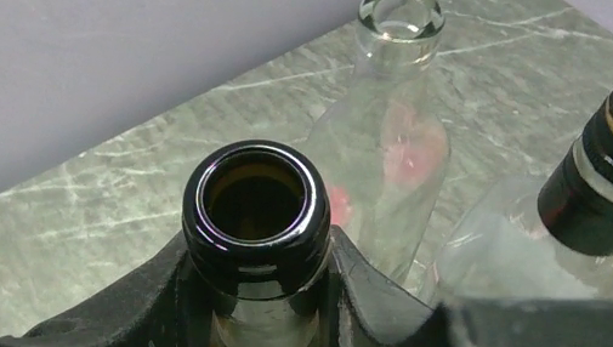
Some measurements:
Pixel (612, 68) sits fifty-one centimetres from the camera.
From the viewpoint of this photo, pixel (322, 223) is ten centimetres away.
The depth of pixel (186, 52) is forty-nine centimetres.
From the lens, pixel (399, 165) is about twenty-two centimetres away.
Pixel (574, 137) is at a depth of forty-seven centimetres.
